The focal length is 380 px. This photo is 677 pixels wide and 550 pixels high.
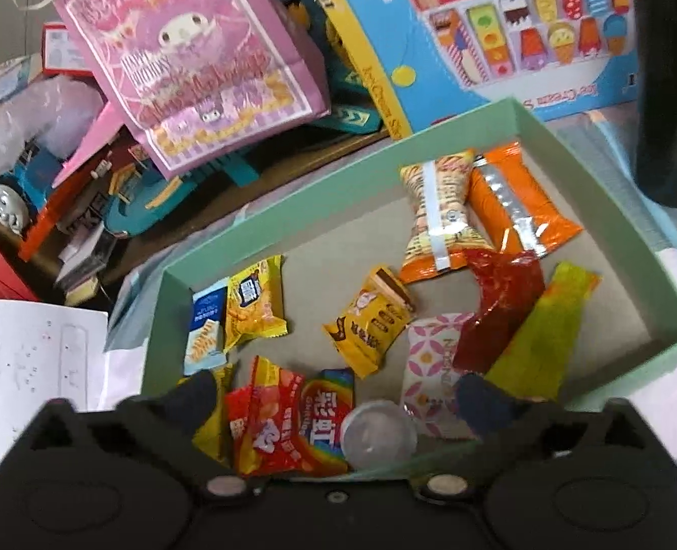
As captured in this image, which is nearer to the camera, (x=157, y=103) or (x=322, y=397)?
(x=322, y=397)

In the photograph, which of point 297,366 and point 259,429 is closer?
point 259,429

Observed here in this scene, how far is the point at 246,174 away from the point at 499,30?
341 millimetres

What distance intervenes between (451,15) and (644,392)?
1.008ft

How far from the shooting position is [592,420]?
68 mm

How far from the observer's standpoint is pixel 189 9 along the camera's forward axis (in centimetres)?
23.8

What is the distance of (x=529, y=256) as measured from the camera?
22.8cm

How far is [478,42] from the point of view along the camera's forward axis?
26.2 centimetres

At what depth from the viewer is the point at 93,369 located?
0.46 meters

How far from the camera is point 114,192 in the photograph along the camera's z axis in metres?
0.51

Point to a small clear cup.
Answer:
(378, 433)

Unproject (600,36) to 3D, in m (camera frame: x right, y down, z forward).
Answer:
(0.242, -0.223, 0.230)

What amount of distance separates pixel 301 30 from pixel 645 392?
1.506 feet

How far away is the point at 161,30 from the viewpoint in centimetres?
25.1

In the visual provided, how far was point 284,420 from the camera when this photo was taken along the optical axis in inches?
8.98

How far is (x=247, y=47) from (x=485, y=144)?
22.6 centimetres

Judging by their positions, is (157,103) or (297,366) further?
(157,103)

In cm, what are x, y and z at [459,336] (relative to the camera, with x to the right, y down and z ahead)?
(7.3, 3.7, 21.5)
